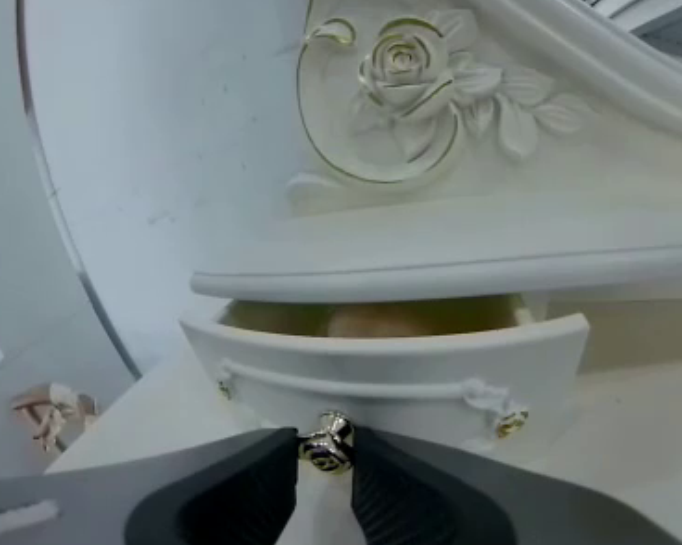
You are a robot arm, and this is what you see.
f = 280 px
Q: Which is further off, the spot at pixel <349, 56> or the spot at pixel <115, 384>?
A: the spot at pixel <115, 384>
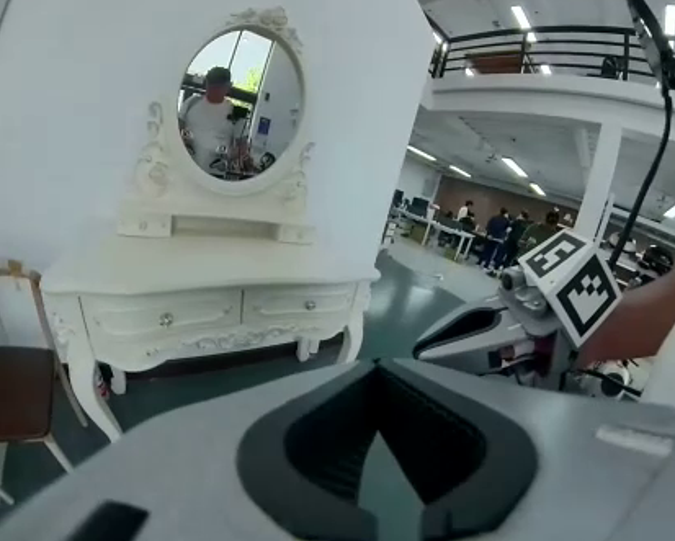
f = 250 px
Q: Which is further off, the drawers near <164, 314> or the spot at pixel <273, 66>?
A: the spot at pixel <273, 66>
